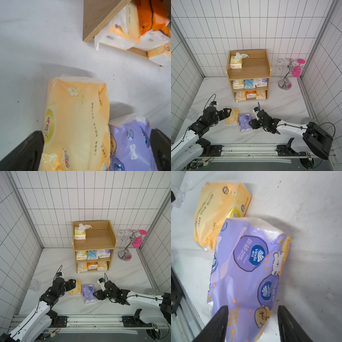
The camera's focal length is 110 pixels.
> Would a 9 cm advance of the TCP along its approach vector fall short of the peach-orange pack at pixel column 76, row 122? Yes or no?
no
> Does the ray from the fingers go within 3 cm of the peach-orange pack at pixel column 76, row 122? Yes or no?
no
